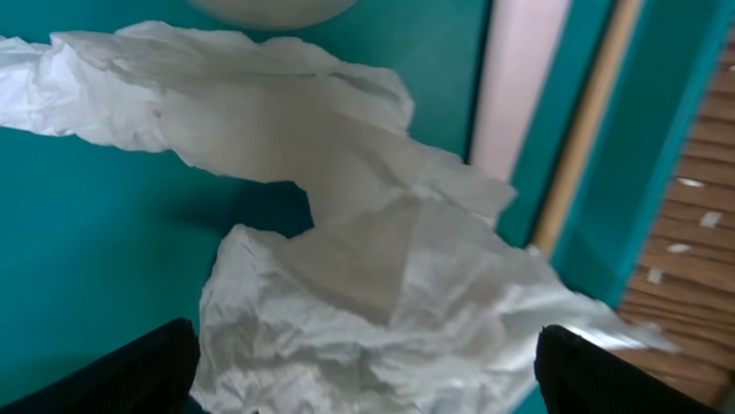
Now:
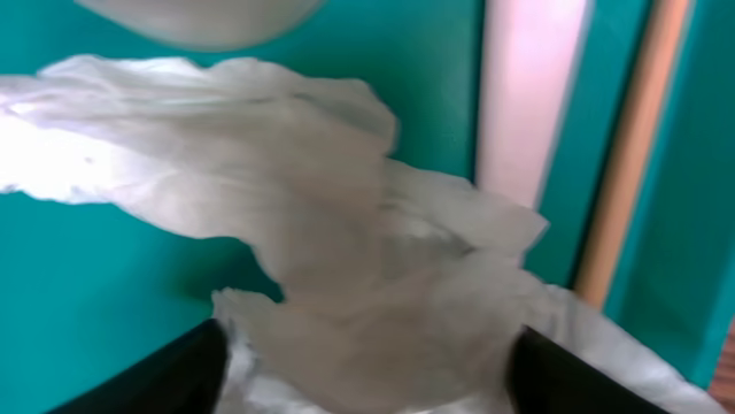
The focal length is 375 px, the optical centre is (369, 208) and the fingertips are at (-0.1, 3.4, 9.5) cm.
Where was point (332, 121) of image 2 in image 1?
[363, 98]
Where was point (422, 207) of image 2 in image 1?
[426, 174]
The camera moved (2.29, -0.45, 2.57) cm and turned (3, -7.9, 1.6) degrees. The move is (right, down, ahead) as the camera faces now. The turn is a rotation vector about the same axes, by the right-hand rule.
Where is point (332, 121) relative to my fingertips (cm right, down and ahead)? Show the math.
Same point in image 1: (363, 98)
Lens distortion: small
With the camera's turn undone = (363, 98) rotated by (-3, 7.9, -1.6) degrees = (412, 118)
Parallax in x = 412 - 332 = 80 px
Pixels from centre = 412 - 369 = 43 px
Depth = (focal length * move right - pixels from centre * move ahead) / parallax = (375 * 2.29 - 43 * 2.57) / 80 = (858.75 - 110.51) / 80 = 748.24 / 80 = 9.4 cm
Right of the camera = (x - centre x) * depth / focal length = (332 - 369) * 9.4 / 375 = -0.9 cm
Down from the camera = (y - centre y) * depth / focal length = (121 - 208) * 9.4 / 375 = -2.2 cm
From the fingertips = (right, down, depth) - fingertips = (-0.9, -2.2, 9.4) - (-0.1, 3.4, 9.5) = (-0.8, -5.6, -0.1) cm
Between the fingers? no
